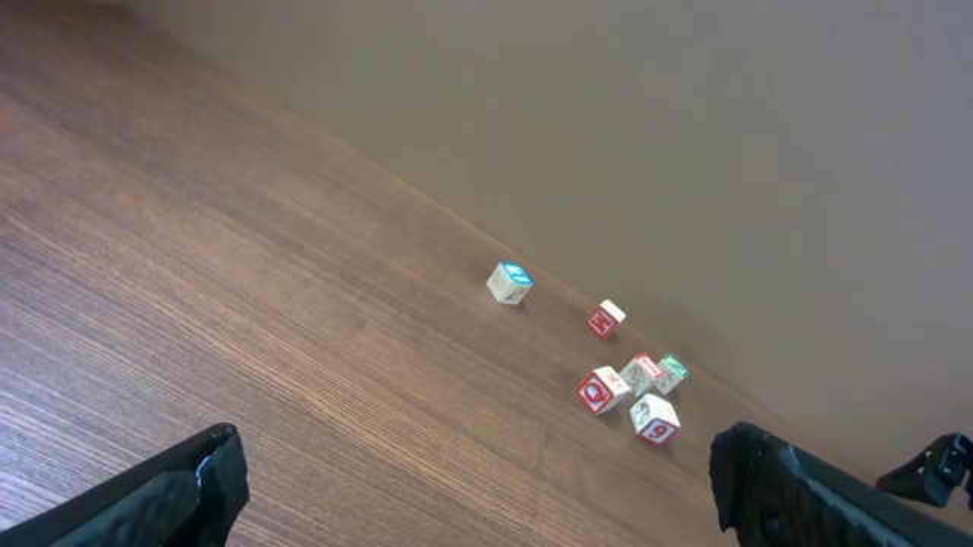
Query: Should you shift left or right to be lined up with the white cube at pixel (508, 283)?
Result: Going by the photo, right.
Query: Would you need to slide right to line up with the red-marked cube at pixel (602, 389)? Answer yes or no.
Result: Yes
Query: Given the gripper's current pointing direction, how far ahead of the fingertips is the red-marked cube at pixel (602, 389)? In inches, please.
Result: Still 10.9 inches.
